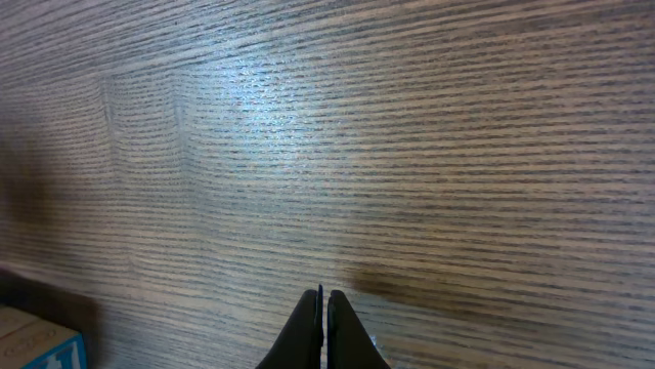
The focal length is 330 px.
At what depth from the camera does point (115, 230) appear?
0.463 feet

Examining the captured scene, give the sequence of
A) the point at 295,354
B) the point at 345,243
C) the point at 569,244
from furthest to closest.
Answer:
1. the point at 345,243
2. the point at 569,244
3. the point at 295,354

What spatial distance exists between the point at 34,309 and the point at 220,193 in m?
0.145

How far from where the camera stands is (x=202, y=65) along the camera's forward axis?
111 mm

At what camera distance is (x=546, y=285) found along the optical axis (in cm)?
8.6

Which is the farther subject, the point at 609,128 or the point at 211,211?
the point at 211,211

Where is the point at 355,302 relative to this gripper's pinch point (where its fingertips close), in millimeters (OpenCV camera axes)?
(10, 4, 12)

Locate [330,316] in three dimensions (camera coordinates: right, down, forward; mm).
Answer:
(1, 32, 80)

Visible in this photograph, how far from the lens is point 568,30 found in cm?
7.5

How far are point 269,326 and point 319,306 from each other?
4.1 cm

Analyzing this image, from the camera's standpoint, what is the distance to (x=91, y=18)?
0.410ft

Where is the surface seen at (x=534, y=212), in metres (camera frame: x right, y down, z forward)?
(0.054, 0.007, 0.084)

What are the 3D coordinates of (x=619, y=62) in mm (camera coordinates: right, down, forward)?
(65, -27, 73)

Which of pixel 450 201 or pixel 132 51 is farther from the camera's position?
pixel 132 51

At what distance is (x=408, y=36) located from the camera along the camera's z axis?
87mm

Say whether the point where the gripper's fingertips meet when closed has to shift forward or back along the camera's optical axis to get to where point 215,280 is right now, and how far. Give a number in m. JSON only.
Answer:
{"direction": "forward", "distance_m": 0.031}

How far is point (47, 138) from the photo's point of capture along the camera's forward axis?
0.146 m

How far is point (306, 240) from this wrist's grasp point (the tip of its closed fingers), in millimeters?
22

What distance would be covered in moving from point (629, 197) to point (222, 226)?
0.384 feet

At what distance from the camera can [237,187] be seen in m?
0.115

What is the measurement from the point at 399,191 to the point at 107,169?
0.119 m

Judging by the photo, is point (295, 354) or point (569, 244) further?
point (569, 244)

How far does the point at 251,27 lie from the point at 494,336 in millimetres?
116

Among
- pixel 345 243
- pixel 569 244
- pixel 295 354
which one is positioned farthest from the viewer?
pixel 345 243

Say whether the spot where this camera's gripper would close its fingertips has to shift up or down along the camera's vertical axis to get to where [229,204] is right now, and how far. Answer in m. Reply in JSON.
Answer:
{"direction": "up", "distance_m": 0.027}

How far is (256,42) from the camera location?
4.05 inches

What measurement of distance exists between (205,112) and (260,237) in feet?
0.154
